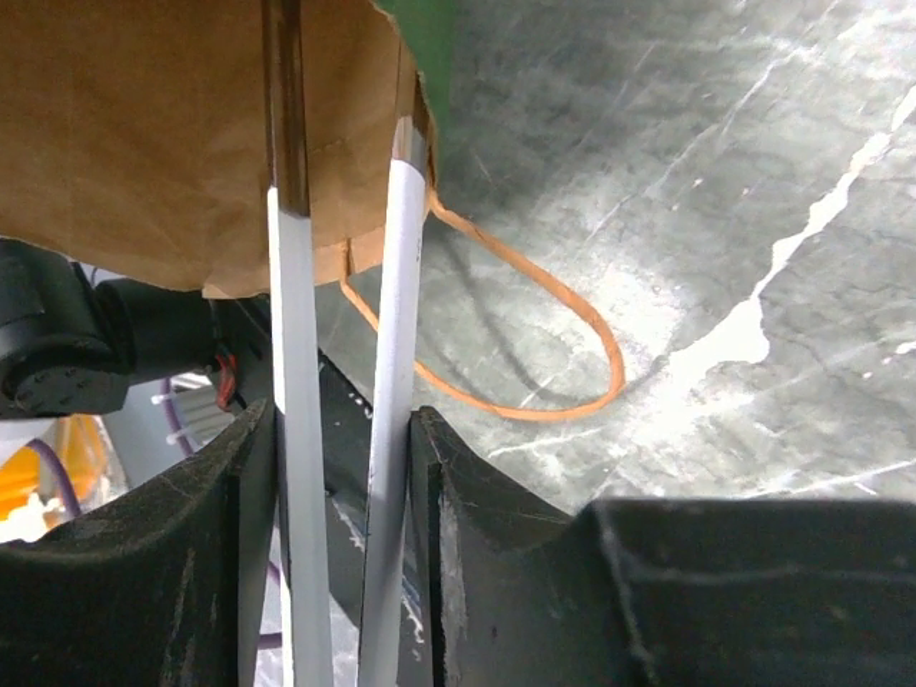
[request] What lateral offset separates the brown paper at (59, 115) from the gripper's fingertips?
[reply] Estimate: 9.8 centimetres left.
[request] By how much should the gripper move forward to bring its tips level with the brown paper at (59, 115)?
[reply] The brown paper at (59, 115) is 10.6 centimetres ahead.
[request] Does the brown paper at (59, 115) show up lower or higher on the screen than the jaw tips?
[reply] The brown paper at (59, 115) is higher in the picture.
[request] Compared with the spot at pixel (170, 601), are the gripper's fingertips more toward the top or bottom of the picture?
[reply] The gripper's fingertips are nearer the top of the picture than the spot at pixel (170, 601).
